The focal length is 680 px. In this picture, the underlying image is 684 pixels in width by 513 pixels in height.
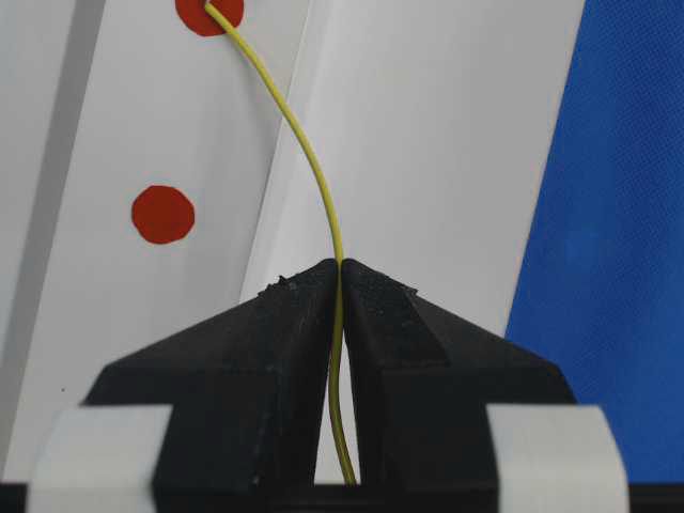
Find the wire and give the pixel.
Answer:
(324,190)

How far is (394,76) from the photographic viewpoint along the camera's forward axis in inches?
8.51

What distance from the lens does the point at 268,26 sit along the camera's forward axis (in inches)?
7.09

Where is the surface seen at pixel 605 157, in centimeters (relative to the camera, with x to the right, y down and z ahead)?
(9.2, -3.1, 22.7)

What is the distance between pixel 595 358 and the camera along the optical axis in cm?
23.1

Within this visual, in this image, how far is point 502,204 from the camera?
0.732 feet

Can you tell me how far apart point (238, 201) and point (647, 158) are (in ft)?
0.458

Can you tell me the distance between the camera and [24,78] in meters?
0.189

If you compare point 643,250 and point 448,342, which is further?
point 643,250

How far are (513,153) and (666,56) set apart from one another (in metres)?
0.062

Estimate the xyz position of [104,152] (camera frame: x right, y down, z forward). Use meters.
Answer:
(-0.059, -0.026, 0.177)

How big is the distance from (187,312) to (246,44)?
7.3cm

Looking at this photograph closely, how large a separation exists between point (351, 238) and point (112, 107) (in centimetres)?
8.3

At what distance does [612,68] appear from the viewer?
0.738 ft

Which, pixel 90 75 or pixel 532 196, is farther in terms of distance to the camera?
pixel 532 196

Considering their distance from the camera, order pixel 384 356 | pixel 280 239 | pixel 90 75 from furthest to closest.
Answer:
pixel 280 239, pixel 90 75, pixel 384 356

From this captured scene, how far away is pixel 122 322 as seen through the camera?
0.184m

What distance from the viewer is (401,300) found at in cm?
12.5
